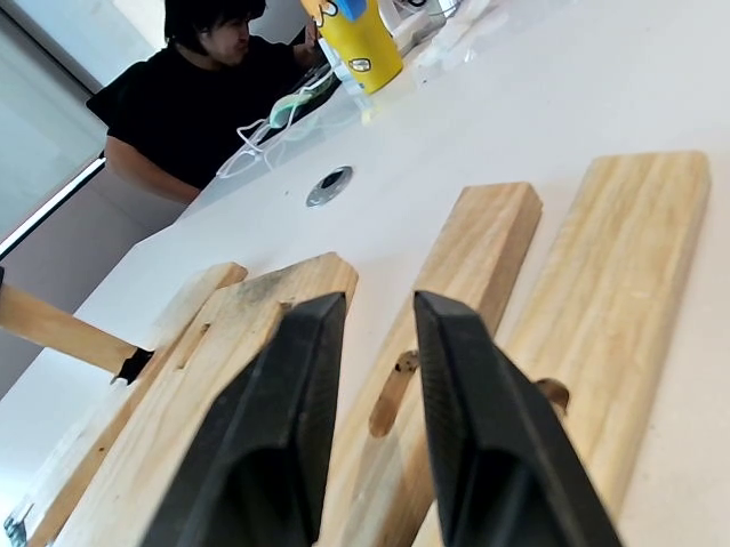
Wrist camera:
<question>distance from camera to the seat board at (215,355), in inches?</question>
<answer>About 8.1 inches</answer>
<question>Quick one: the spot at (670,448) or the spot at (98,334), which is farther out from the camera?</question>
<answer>The spot at (98,334)</answer>
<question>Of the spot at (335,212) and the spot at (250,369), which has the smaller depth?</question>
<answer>The spot at (250,369)</answer>
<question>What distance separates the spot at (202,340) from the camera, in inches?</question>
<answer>About 9.1 inches</answer>
